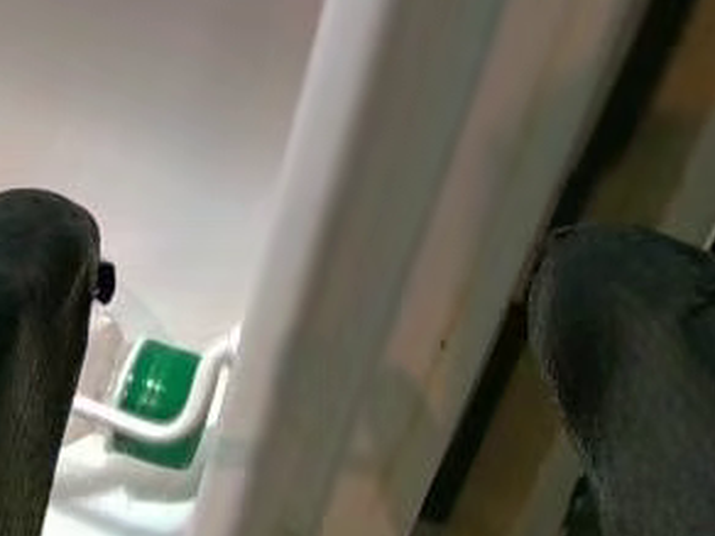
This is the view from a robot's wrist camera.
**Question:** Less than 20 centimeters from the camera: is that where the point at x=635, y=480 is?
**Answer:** yes

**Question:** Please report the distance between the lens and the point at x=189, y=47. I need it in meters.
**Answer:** Estimated at 0.226 meters.

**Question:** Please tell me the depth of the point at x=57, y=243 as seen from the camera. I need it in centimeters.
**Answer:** Looks like 8.6 centimeters.

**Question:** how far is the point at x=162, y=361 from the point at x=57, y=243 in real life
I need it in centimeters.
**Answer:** They're about 15.2 centimeters apart.

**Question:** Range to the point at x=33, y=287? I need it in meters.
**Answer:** 0.076 meters, roughly.

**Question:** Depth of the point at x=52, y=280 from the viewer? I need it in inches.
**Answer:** It's about 3.2 inches away.

